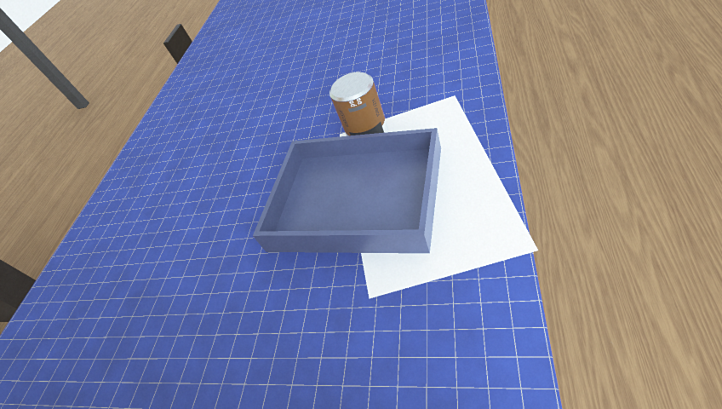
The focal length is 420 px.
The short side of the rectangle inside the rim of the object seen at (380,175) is 19 cm.
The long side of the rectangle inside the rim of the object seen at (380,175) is 24 cm.
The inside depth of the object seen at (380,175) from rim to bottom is 4 cm.
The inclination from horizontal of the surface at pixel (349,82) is 0 degrees.
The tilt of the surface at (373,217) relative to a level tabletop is 0 degrees.
